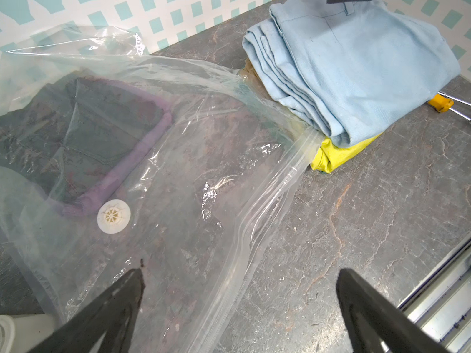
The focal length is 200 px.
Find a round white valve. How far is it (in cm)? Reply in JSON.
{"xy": [113, 216], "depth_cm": 34.8}
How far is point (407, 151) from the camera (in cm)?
38.3
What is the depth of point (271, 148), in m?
0.396
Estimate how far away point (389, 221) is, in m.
0.330
